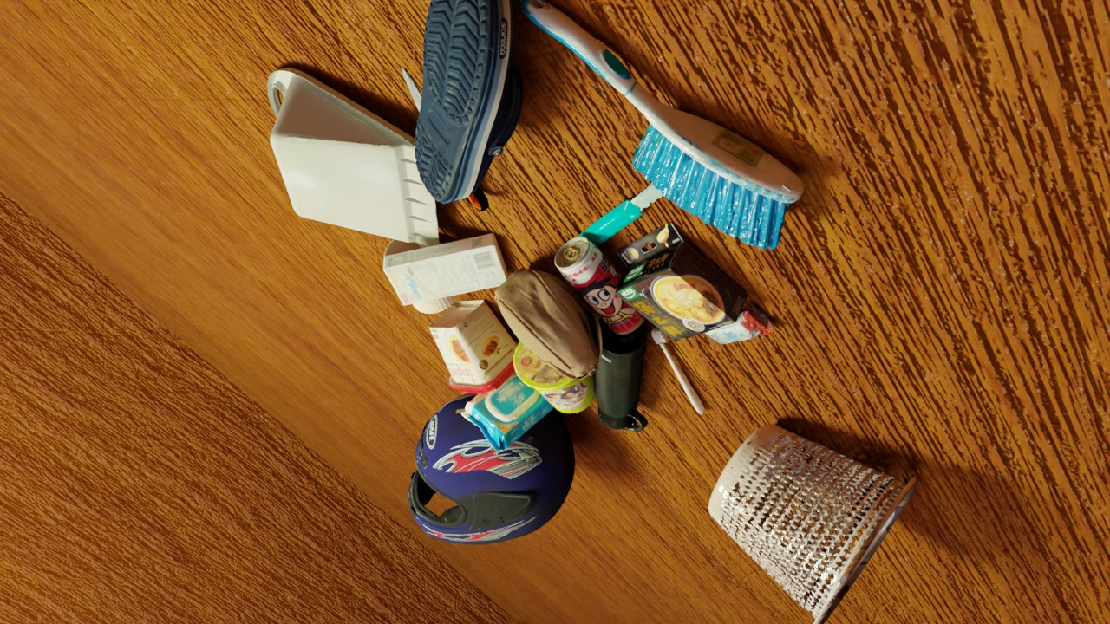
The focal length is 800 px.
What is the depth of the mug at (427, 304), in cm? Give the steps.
Edges: (392, 240), (440, 312)
True size across the line of sight ≈ 12.9 cm
Size in the image = √((440 − 392)² + (312 − 240)²) = 87 px
Distance from the camera = focal length × true size / size in the image = 800 × 12.9 / 87 = 118.6 cm
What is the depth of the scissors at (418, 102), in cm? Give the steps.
Edges: (401, 72), (484, 209)
True size across the line of sight ≈ 18.3 cm
Size in the image = √((484 − 401)² + (209 − 72)²) = 160 px
Distance from the camera = focal length × true size / size in the image = 800 × 18.3 / 160 = 91.5 cm
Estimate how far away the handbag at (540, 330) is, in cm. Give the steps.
Edges: (507, 278), (597, 364)
True size across the line of sight ≈ 16.1 cm
Size in the image = √((597 − 507)² + (364 − 278)²) = 124 px
Distance from the camera = focal length × true size / size in the image = 800 × 16.1 / 124 = 103.9 cm
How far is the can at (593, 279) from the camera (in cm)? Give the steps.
Edges: (565, 242), (635, 331)
True size across the line of sight ≈ 13.8 cm
Size in the image = √((635 − 565)² + (331 − 242)²) = 113 px
Distance from the camera = focal length × true size / size in the image = 800 × 13.8 / 113 = 97.7 cm
